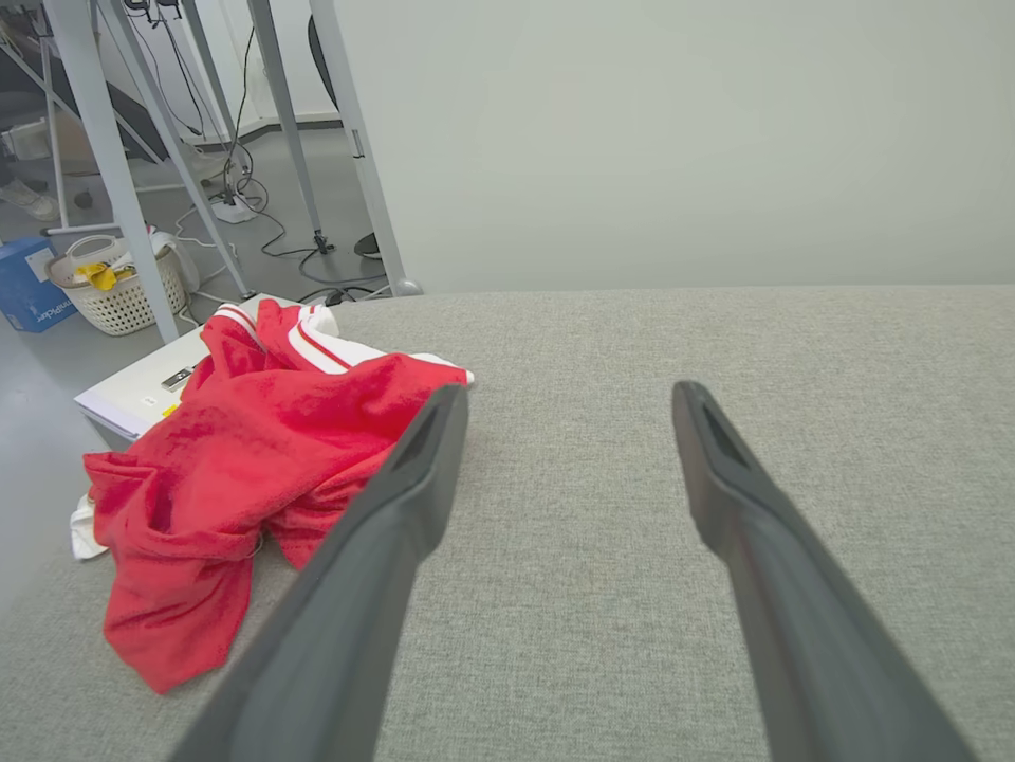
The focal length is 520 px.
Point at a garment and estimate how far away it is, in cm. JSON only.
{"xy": [270, 446], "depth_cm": 22.9}
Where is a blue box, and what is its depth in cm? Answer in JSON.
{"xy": [35, 305], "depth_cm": 111.8}
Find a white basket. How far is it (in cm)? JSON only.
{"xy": [114, 308], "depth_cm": 104.4}
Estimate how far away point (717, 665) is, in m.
0.192
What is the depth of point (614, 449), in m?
0.278
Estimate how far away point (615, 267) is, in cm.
65.2
